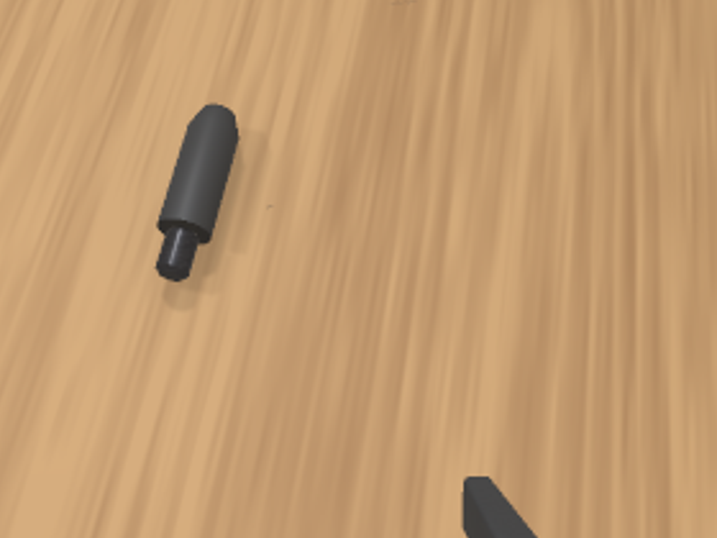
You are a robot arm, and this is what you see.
If I'm looking through this camera, how far away is the plug seen at (195, 190)? [inches] Roughly is fine. Return JSON.
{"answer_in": 9}

For this image, determine the depth of point (608, 352). [inches] Roughly is fine. Return JSON.
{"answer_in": 10}

distance from point (608, 352) to the plug seen at (195, 190)? [inches] Roughly is fine. Return JSON.
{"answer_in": 5}

Depth reading at point (539, 480)? [inches] Roughly is fine. Return JSON.
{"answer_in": 9}

Which one is deeper in the image, point (582, 134) or point (682, 523)? Return JSON.
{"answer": "point (582, 134)"}

What's the distance to point (303, 275) from the camera position? [inches] Roughly is fine. Return JSON.
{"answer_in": 10}

Report the depth value at point (421, 96). [inches] Roughly is fine. Return JSON.
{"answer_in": 11}

Please determine how far apart point (539, 480) and point (421, 96) are. [inches] Roughly is fine. Return JSON.
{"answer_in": 5}

